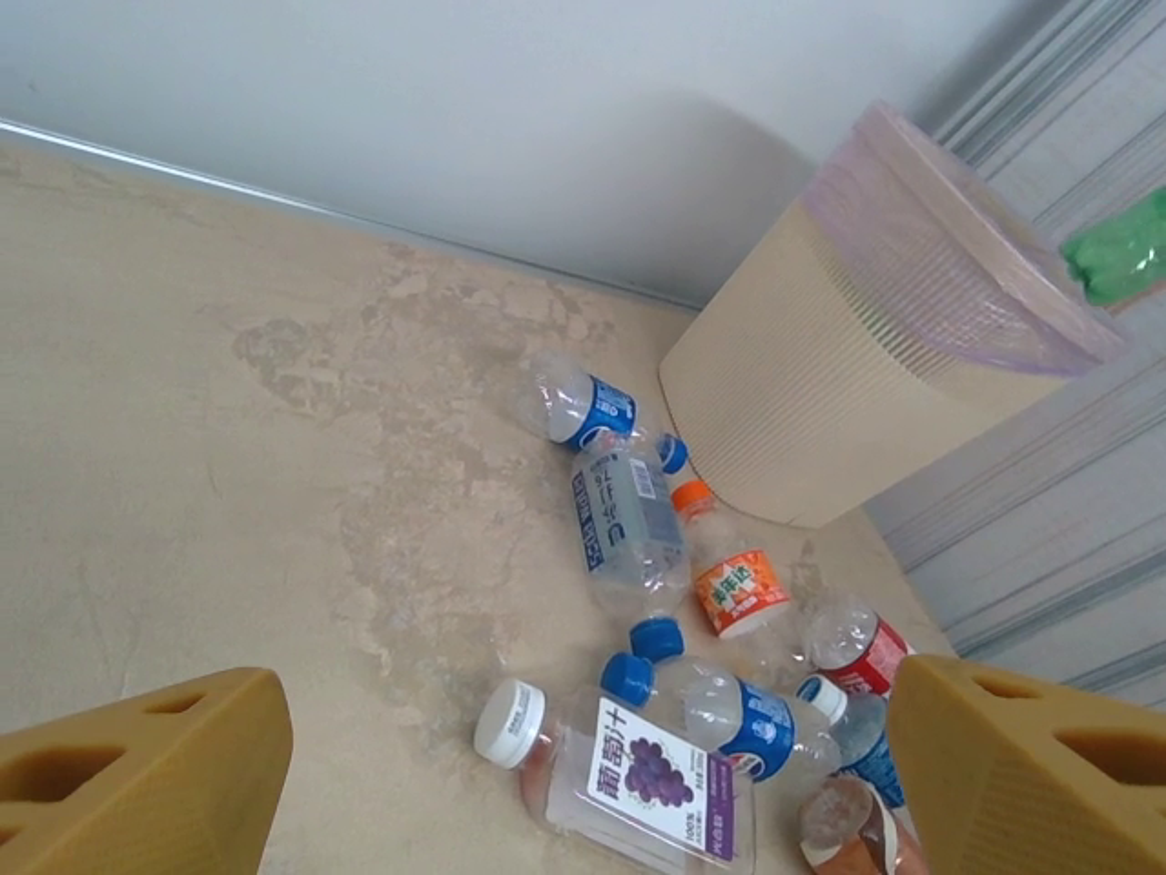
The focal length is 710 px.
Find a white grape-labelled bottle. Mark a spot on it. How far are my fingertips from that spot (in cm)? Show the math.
Where the fingertips would meet: pixel (581, 692), depth ≈ 9.4 cm
White grape-labelled bottle: pixel (605, 775), depth ≈ 34.7 cm
Forward = object depth - fingertip depth = 34.7 - 9.4 = 25.3 cm
Right of the fingertips ≈ 1.4 cm
Down from the fingertips ≈ 13.4 cm
Straight-line distance = sqrt(forward^2 + right^2 + down^2) = sqrt(25.3^2 + 1.4^2 + 13.4^2) = 28.7 cm
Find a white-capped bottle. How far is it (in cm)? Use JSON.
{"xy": [857, 719], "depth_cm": 48.5}
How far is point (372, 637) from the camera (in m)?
0.367
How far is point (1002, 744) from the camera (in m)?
0.069
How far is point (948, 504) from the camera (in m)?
0.808
